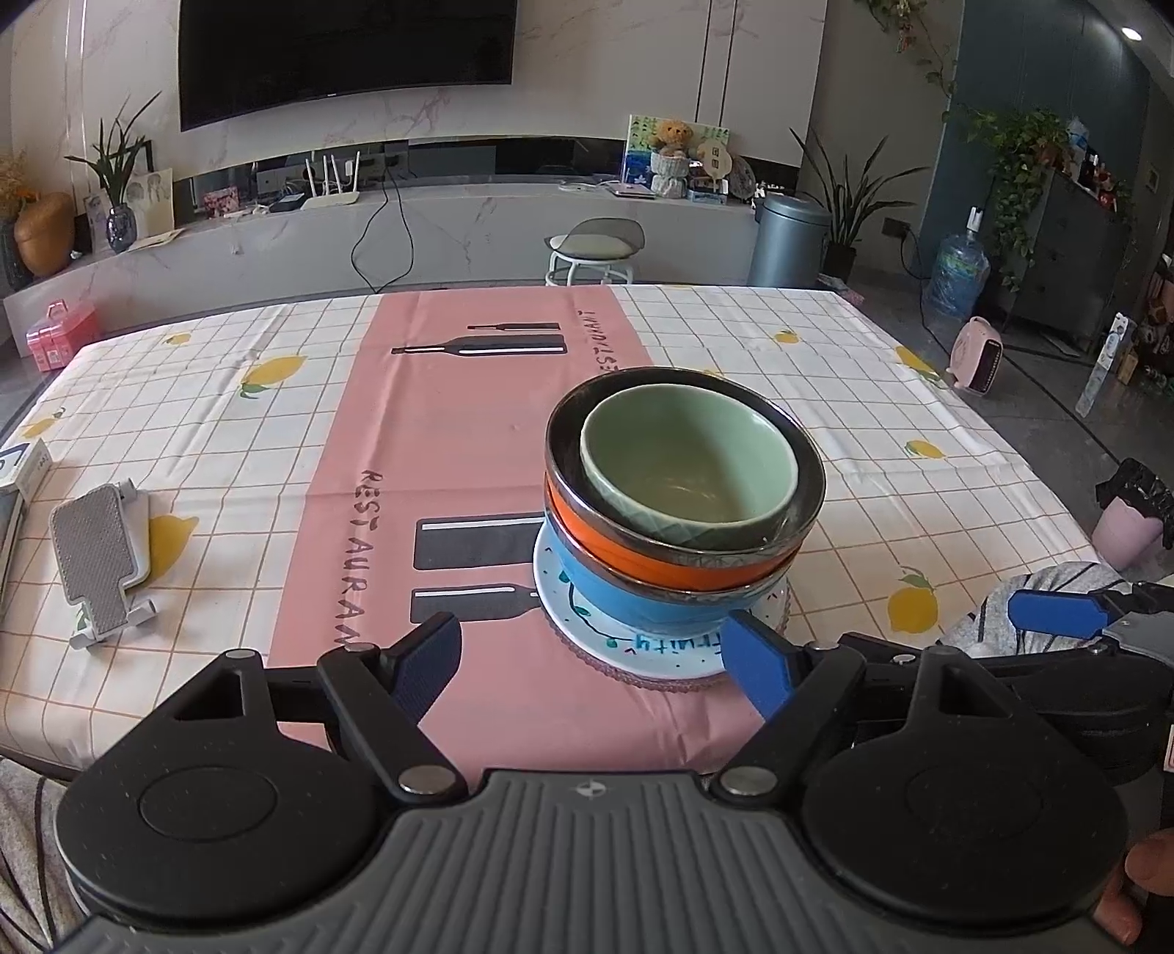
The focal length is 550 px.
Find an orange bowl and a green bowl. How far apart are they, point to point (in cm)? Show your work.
Orange bowl: pixel (625, 561), depth: about 21.1 cm
Green bowl: pixel (687, 465), depth: about 26.9 cm
Difference across the image: about 5.3 cm
Depth difference = 26.9 - 21.1 = 5.8 cm
Straight-line distance = sqrt(difference across the image^2 + depth difference^2) = sqrt(5.3^2 + 5.8^2) = 7.9 cm
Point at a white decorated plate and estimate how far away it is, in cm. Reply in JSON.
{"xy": [621, 647], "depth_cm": 27.0}
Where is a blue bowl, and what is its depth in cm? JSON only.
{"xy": [674, 614], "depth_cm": 22.5}
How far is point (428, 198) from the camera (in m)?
1.527
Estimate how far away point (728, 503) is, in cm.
25.9
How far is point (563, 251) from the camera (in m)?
1.489
